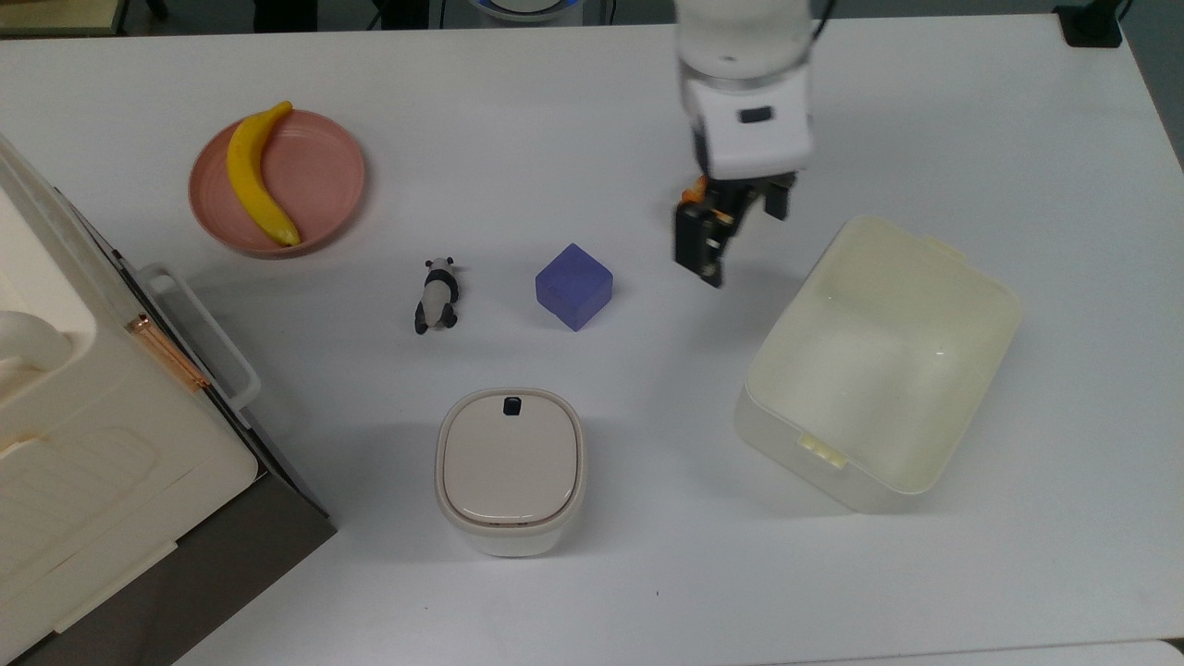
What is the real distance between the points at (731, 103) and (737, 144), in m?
0.030
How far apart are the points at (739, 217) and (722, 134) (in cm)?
13.4
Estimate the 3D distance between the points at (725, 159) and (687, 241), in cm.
12.2
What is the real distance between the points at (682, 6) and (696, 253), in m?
0.194
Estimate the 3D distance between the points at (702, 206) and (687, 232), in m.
0.023
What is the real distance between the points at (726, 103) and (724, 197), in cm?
10.7
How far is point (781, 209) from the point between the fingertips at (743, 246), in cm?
4.6
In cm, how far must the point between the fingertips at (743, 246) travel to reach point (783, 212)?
4.6
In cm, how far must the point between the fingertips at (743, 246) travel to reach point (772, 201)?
4.7
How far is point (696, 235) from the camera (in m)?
0.618
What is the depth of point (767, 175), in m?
0.597
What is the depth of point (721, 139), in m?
0.516
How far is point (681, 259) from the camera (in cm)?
65.4
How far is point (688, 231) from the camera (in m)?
0.624
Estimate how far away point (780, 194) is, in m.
0.702
